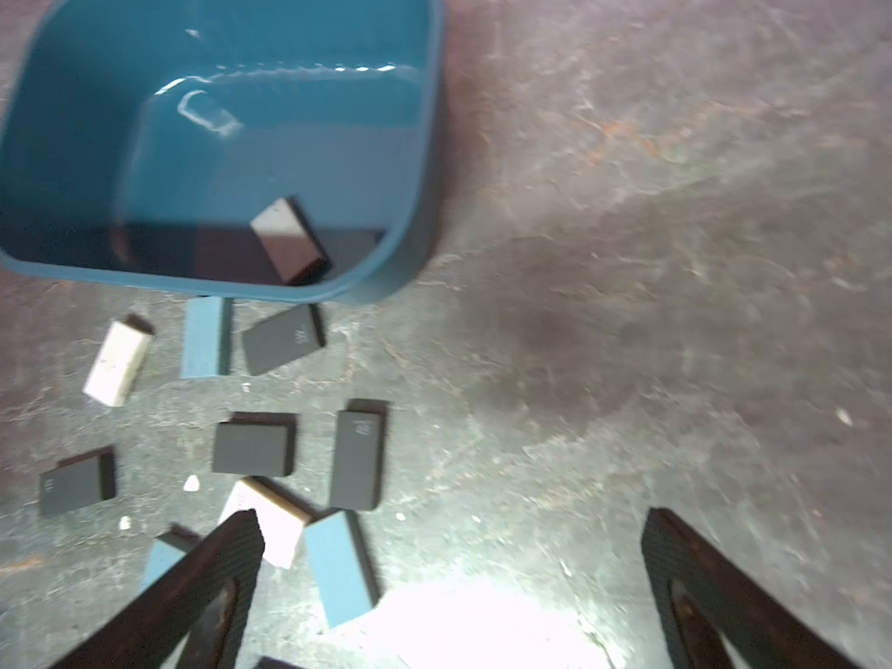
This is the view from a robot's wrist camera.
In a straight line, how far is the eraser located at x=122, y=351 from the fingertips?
25 cm.
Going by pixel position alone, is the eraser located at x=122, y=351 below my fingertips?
No.
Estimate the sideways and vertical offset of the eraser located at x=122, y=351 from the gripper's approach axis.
20 cm left, then 4 cm down.
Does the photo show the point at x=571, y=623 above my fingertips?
No.
